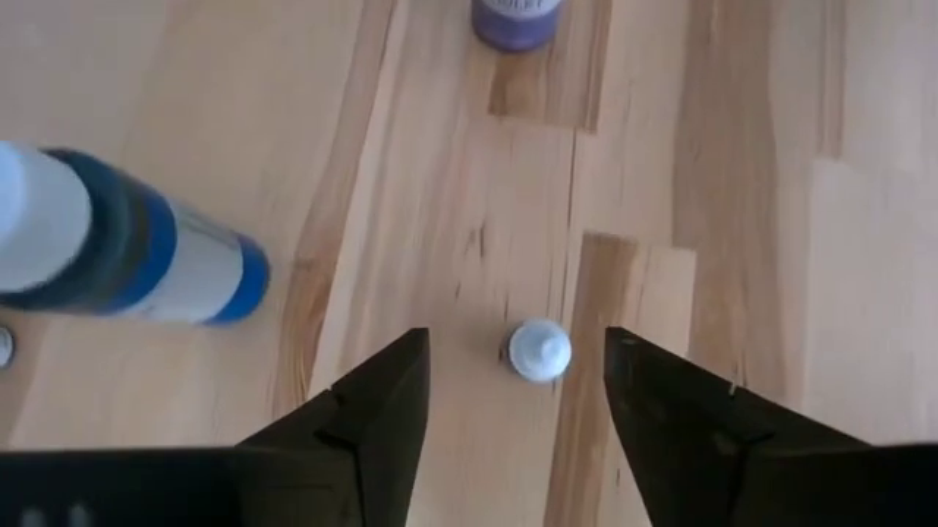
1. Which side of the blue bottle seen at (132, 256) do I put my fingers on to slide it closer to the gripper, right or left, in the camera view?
Left
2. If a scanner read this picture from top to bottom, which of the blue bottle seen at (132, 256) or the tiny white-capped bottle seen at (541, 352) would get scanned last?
The tiny white-capped bottle
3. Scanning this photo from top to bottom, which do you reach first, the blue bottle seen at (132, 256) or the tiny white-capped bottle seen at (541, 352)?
The blue bottle
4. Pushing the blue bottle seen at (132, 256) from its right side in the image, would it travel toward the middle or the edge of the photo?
The edge
